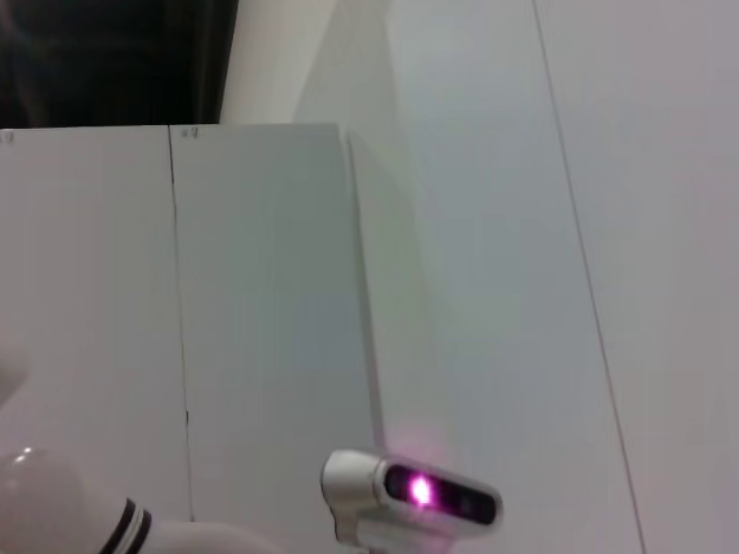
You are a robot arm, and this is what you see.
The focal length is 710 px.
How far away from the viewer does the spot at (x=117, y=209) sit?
~4.5 feet
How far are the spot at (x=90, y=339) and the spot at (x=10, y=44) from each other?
~9.7 feet
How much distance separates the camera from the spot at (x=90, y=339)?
~4.2 feet
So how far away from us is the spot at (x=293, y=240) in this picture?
~4.5 feet
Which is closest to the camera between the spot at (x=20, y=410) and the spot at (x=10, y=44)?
the spot at (x=20, y=410)
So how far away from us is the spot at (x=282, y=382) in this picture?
~4.3 feet
